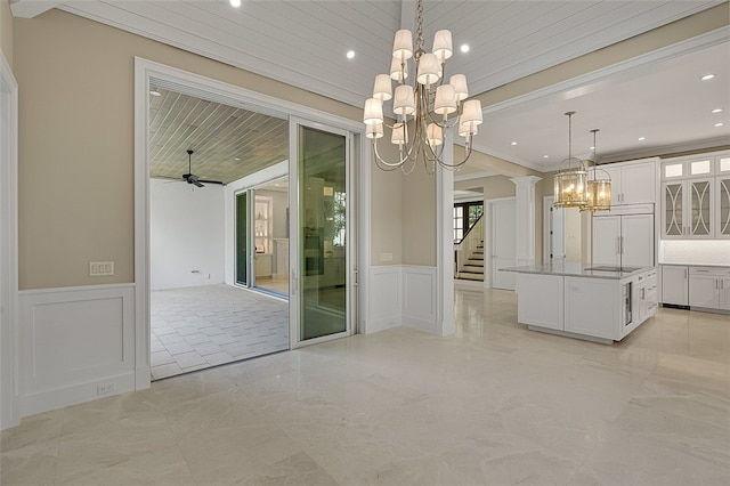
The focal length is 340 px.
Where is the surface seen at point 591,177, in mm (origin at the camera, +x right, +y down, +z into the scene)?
(5058, -1465, 7586)

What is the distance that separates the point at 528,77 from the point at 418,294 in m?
3.11

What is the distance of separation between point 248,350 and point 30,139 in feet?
9.28

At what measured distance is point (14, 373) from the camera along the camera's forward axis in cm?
243

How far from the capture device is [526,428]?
2369 millimetres

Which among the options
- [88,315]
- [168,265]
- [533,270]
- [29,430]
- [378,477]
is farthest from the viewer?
[168,265]

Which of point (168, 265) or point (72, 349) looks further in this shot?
point (168, 265)

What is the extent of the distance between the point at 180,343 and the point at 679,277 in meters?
8.57

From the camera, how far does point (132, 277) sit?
9.76 ft

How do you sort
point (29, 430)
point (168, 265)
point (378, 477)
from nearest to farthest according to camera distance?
point (378, 477) → point (29, 430) → point (168, 265)

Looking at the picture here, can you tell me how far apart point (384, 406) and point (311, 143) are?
3.19 m

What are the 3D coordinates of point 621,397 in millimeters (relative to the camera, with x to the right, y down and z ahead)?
(2145, 1294, 2844)

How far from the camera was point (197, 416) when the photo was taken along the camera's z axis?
8.35ft

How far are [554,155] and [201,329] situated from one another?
7940 mm

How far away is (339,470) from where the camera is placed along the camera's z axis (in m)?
1.95

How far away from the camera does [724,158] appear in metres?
6.07

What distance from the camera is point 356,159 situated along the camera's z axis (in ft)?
15.7

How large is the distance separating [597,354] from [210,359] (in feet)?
14.5

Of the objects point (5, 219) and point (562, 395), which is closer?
point (5, 219)

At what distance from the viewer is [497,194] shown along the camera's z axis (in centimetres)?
951

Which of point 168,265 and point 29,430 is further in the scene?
point 168,265

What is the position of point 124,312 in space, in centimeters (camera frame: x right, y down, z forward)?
(-207, 59, 293)

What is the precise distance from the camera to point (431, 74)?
2428 millimetres
